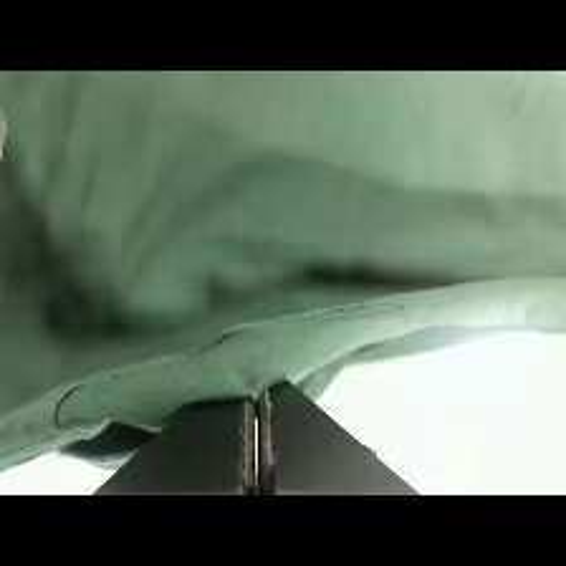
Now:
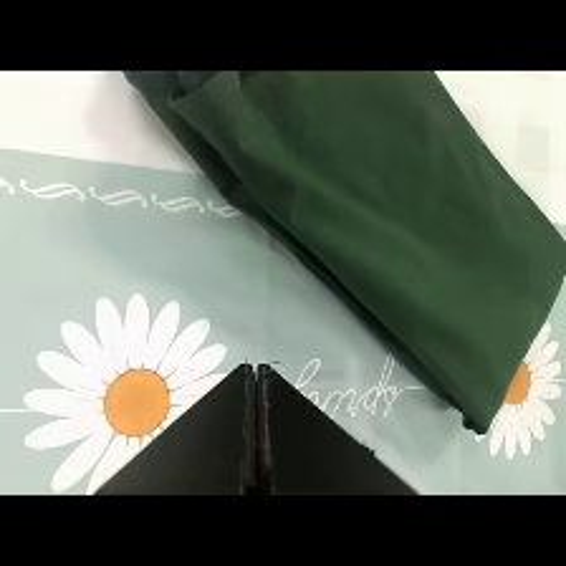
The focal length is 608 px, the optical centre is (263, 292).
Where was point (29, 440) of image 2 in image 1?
out of view
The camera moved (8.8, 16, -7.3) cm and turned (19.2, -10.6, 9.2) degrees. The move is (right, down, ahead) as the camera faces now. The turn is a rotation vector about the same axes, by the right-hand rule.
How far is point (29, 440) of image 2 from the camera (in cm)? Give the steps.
Same point in image 1: out of view, so can't triangulate
Estimated depth: about 30.7 cm
